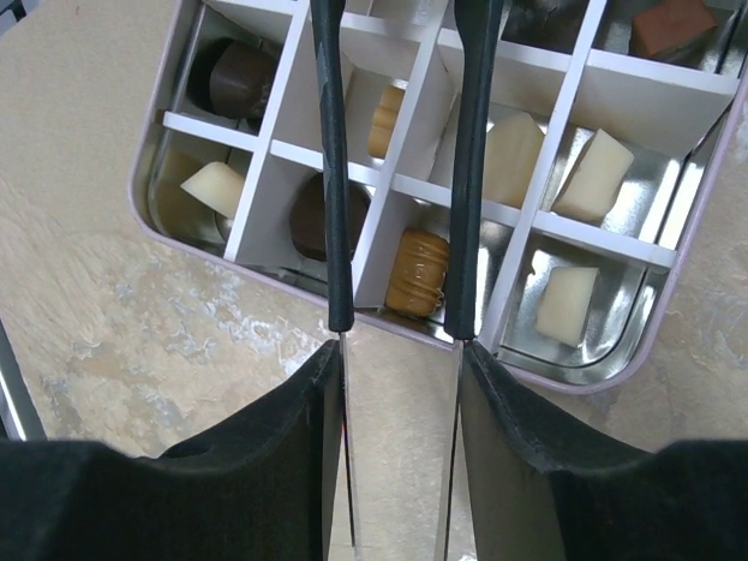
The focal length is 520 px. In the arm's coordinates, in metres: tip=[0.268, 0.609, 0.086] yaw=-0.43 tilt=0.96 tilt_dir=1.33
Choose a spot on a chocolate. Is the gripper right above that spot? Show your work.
Chocolate: pixel (672, 27)
Where the gripper would land: (418, 346)
Gap right in the image: about 0.079 m
Gap up in the image: about 0.097 m
Image right, in the arm's axes = (cos(yaw), sin(yaw)) = (cos(-0.43), sin(-0.43)) = (0.909, -0.417)
Image up, in the arm's axes = (-sin(yaw), cos(yaw)) = (0.417, 0.909)
Move = gap right * image right + gap up * image up = 0.079 * (0.909, -0.417) + 0.097 * (0.417, 0.909) = (0.112, 0.055) m
Target = tip + move = (0.268, 0.609) + (0.112, 0.055) = (0.380, 0.664) m
Length of the move = sqrt(0.112^2 + 0.055^2) = 0.125 m
Lined up (within 0.02 m)? 0.125 >= 0.02, so no
